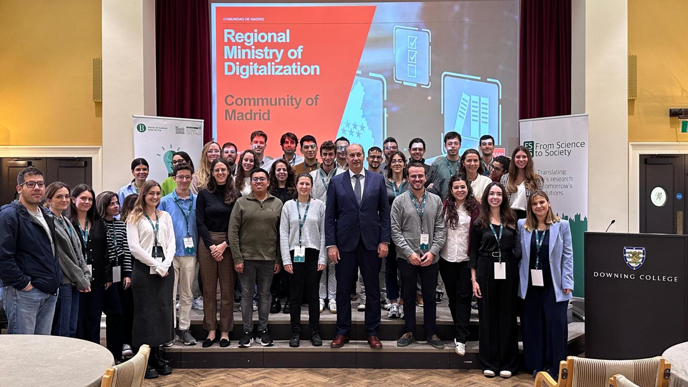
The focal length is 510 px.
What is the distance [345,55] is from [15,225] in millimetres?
4901

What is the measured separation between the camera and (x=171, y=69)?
23.5 ft

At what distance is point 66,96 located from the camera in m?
7.32

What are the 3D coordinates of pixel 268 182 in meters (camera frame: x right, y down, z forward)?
(-0.69, -0.10, 4.62)

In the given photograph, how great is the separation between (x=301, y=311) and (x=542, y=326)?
2.19m

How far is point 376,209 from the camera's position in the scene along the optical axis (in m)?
4.48

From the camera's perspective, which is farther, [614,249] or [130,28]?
[130,28]

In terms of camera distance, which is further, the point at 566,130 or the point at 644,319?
the point at 566,130

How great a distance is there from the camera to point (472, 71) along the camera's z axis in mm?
7184

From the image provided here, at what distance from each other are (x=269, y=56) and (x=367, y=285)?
4011 mm

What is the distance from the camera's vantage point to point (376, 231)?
4.46 m

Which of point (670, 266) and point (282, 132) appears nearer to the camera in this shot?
point (670, 266)

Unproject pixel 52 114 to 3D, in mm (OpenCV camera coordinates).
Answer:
(-4188, -1137, 7324)

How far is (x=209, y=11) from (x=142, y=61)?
139 centimetres

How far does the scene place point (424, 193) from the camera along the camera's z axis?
4.57 metres

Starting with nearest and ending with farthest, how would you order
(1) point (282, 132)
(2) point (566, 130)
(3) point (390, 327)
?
(3) point (390, 327), (2) point (566, 130), (1) point (282, 132)

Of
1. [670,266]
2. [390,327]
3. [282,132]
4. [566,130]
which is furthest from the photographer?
[282,132]

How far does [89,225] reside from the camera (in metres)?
4.05

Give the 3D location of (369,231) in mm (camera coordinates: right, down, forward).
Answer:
(222, 334, 4430)

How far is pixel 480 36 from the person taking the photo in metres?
7.16

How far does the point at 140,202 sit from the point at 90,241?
1.54ft

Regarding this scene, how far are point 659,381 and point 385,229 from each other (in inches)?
103

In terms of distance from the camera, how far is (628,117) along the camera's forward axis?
267 inches
